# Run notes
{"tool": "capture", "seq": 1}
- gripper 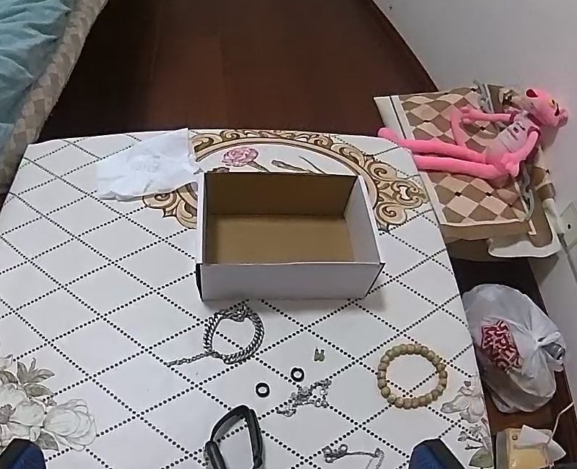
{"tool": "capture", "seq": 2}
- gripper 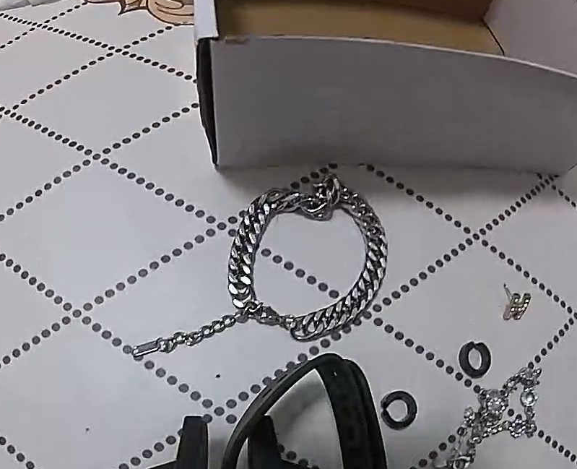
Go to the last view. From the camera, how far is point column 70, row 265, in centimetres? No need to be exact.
Its depth is about 15 cm.
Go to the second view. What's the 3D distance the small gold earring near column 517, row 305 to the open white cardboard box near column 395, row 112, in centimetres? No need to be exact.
I'd say 9 cm.
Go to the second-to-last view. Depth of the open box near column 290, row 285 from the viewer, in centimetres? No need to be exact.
Around 44 cm.
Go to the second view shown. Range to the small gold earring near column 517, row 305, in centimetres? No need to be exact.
About 17 cm.
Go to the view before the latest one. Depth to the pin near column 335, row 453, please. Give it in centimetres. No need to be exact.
Estimated at 37 cm.
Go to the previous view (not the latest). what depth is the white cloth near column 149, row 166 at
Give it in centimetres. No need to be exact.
54 cm, roughly.
